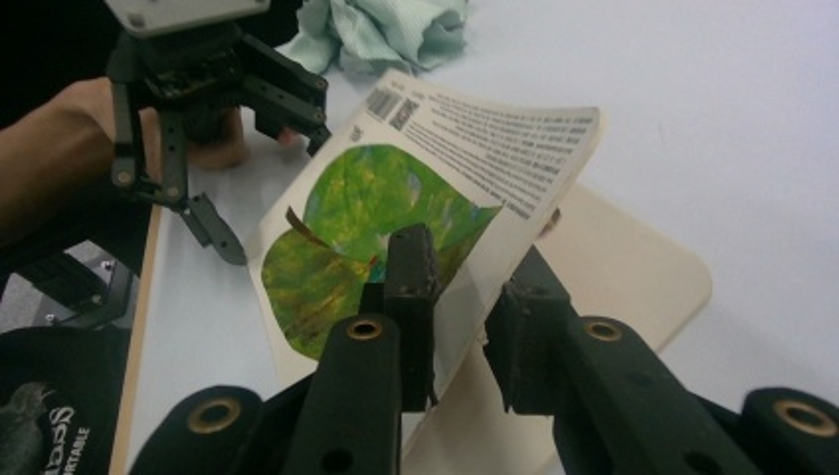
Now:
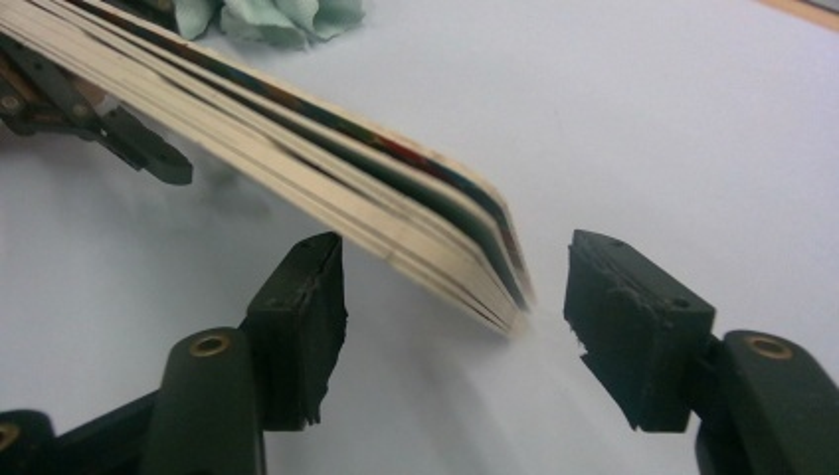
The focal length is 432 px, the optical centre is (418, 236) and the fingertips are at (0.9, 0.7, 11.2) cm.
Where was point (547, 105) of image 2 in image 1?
[649, 121]
